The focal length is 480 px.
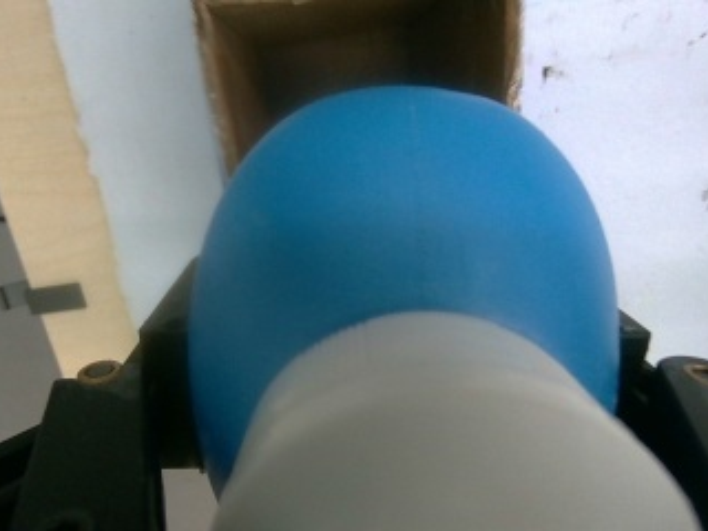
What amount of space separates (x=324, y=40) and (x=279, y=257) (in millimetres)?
251

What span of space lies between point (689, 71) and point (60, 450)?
390mm

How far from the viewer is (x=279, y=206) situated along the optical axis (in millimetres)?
82

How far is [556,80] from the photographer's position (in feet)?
1.036

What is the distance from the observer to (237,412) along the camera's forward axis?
81 mm

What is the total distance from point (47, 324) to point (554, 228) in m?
0.395

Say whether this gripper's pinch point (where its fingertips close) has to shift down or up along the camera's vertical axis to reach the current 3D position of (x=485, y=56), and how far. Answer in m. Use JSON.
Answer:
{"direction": "up", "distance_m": 0.081}

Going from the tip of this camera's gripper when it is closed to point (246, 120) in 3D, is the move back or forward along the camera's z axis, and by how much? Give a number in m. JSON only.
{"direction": "forward", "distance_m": 0.083}

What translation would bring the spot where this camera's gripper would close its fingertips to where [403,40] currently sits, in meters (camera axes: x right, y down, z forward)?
(0.028, -0.143, 0.178)

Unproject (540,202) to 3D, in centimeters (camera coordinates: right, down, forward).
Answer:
(3.2, -1.1, 8.6)

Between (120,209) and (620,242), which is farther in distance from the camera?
(620,242)

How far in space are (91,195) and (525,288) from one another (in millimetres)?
331

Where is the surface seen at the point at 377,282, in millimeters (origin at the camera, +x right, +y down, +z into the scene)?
(4, 3, 76)

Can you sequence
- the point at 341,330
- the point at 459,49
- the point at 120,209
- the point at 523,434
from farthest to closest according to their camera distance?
the point at 120,209, the point at 459,49, the point at 341,330, the point at 523,434

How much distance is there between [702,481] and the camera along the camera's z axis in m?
0.069

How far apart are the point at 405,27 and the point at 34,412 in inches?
48.58

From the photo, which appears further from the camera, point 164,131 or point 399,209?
point 164,131

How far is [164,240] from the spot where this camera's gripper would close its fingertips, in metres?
0.261

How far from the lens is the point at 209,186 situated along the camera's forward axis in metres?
0.324

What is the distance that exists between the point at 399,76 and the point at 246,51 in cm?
10.8

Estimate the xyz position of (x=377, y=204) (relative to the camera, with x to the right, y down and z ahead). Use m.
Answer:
(0.004, -0.010, 0.079)

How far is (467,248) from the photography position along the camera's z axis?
0.079m

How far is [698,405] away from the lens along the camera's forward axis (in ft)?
0.257

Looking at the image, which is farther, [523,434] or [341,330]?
[341,330]

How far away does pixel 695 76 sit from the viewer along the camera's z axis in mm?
321

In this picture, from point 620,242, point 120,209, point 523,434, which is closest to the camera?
point 523,434

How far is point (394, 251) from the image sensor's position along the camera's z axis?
77mm
